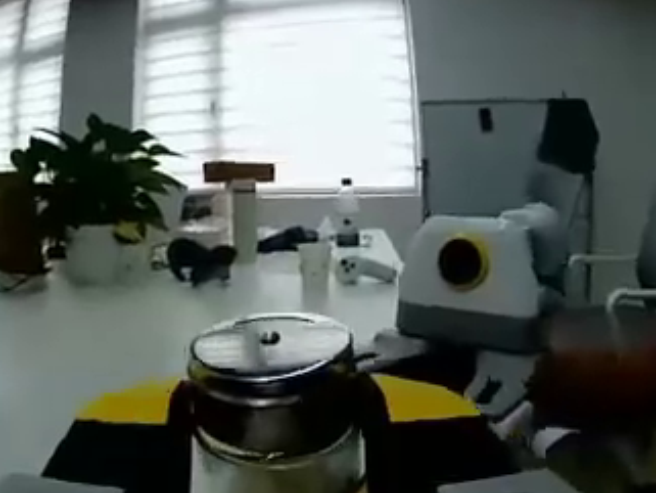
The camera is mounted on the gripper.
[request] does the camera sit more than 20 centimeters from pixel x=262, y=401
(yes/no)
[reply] No
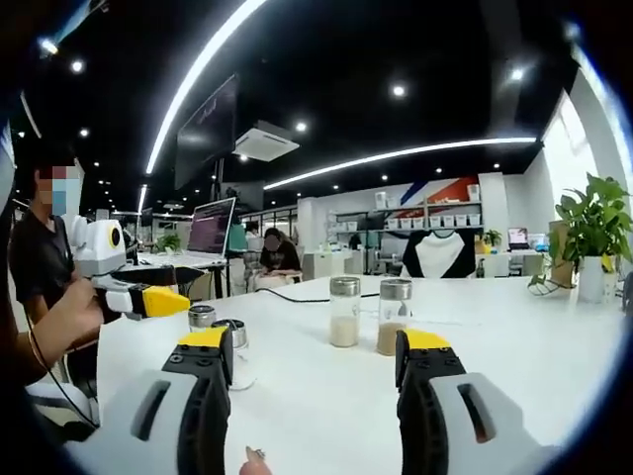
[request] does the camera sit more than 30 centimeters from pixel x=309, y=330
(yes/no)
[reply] Yes
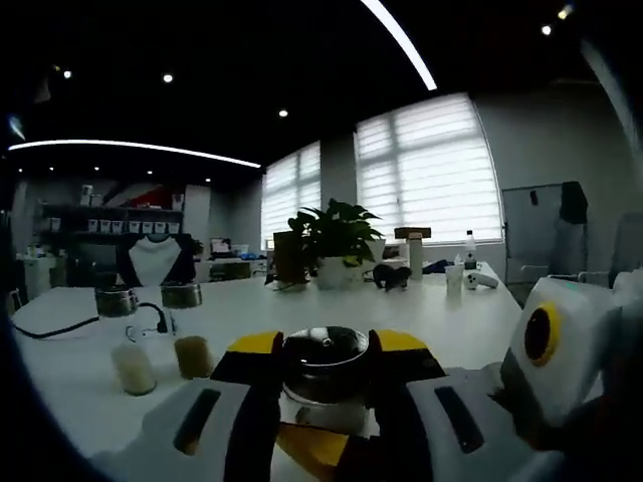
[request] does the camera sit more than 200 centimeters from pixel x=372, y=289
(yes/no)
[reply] No
